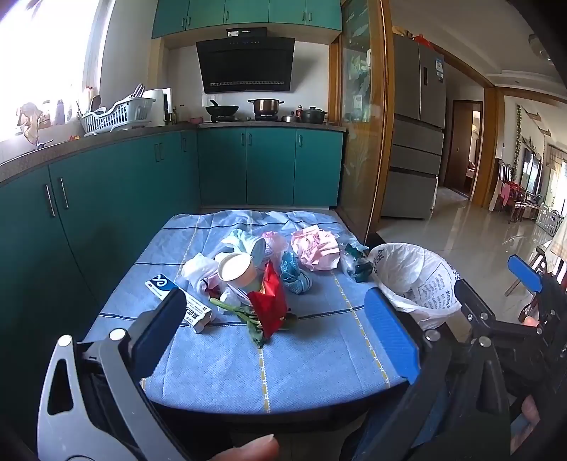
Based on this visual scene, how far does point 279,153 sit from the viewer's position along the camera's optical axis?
5.683ft

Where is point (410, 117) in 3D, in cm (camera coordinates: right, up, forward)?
(118.7, 96.9, 145.1)

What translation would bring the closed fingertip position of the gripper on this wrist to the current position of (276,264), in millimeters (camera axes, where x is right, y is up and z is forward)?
(3, -28, 257)

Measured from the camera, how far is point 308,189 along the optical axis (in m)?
1.890

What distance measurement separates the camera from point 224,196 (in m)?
1.870

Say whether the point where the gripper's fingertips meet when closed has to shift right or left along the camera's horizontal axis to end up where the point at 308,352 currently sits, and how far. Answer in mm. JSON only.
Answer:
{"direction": "right", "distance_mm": 45}

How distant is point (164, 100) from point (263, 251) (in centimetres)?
123.6

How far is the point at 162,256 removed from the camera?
441mm

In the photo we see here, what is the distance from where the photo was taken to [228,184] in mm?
1826

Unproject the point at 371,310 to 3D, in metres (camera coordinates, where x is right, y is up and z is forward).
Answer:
(0.052, -0.044, 0.102)

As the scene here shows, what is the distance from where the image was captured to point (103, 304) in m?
0.561

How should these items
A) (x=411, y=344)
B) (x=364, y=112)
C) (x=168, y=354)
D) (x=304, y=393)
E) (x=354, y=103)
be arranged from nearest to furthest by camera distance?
1. (x=411, y=344)
2. (x=304, y=393)
3. (x=168, y=354)
4. (x=364, y=112)
5. (x=354, y=103)

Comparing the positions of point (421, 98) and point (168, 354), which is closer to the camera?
point (168, 354)

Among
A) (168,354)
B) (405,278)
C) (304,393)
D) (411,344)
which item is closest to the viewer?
(411,344)

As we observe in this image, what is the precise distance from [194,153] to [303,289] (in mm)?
1577

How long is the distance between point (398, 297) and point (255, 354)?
0.281m

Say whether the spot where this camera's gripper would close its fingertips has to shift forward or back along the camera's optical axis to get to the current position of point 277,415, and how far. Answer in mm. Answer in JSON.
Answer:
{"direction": "forward", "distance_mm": 52}

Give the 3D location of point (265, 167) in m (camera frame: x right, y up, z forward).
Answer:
(-0.083, 0.514, 1.782)

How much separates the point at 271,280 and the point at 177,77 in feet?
8.083

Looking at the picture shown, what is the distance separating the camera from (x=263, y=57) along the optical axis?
152.8 cm

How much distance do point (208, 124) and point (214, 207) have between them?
0.738 metres

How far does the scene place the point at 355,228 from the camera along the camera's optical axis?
1.581 m

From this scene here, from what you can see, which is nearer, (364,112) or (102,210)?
(102,210)

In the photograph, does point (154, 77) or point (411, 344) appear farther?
point (154, 77)

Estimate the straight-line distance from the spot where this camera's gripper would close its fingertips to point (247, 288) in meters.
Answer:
0.166

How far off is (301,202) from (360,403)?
5.952 ft

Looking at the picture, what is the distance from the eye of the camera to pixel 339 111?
181.0 cm
